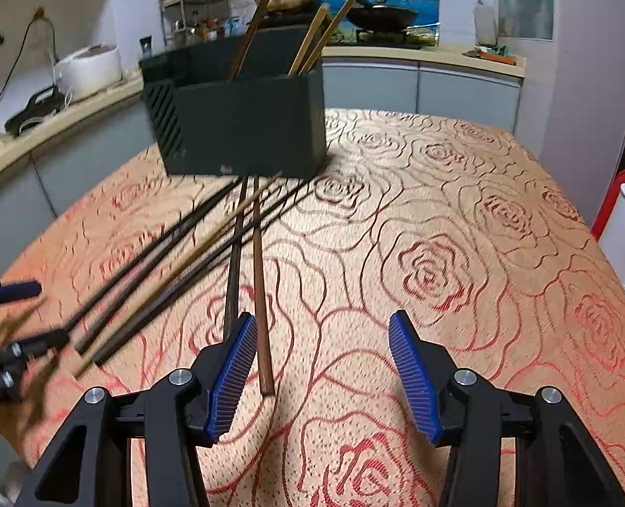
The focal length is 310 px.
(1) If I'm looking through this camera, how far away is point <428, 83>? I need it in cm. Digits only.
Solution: 89.4
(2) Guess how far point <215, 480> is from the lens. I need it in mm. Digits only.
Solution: 110
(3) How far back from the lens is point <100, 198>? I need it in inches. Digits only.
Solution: 13.5
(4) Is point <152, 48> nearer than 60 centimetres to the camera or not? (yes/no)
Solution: no
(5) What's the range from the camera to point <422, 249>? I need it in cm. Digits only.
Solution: 22.4
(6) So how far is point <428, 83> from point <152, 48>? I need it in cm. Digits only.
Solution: 123.9
